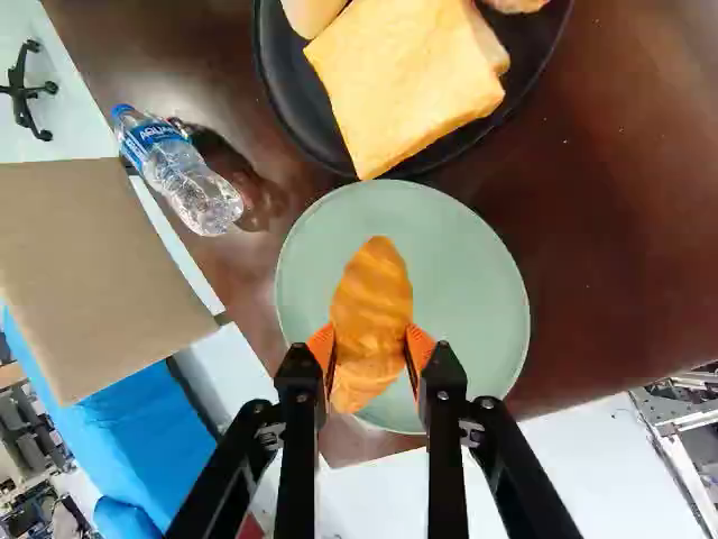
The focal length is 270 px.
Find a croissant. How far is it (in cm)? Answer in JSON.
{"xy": [370, 304], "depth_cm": 16.8}
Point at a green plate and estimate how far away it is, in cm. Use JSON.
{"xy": [471, 270], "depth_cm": 23.0}
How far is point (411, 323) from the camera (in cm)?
17.8
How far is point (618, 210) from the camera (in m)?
0.188
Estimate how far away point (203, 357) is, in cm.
169.5
